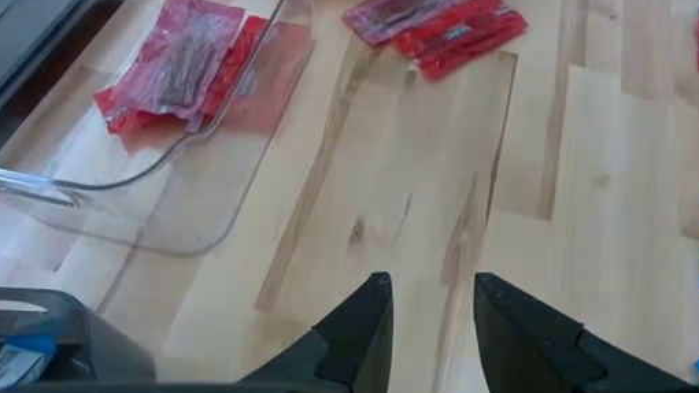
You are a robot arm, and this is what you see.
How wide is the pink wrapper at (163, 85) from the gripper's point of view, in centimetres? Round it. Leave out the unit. 6
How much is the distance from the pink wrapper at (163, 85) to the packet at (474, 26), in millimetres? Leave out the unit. 258
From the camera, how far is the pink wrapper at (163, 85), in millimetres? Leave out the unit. 327
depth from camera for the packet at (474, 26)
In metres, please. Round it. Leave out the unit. 0.39
